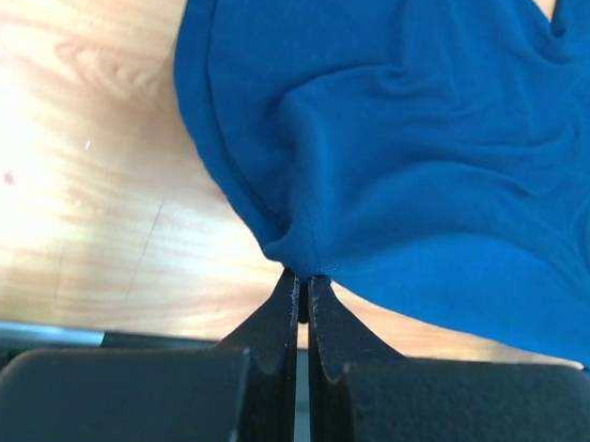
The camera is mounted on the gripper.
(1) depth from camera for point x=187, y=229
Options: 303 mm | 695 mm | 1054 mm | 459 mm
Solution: 303 mm
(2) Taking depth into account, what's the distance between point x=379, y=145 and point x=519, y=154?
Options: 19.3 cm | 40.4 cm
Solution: 19.3 cm
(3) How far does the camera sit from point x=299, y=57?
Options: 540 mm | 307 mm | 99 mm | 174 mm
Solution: 307 mm
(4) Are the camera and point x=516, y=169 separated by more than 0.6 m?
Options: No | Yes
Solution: No
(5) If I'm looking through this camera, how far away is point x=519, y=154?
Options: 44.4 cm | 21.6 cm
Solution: 44.4 cm
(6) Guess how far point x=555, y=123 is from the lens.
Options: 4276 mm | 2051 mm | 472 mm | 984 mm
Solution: 472 mm
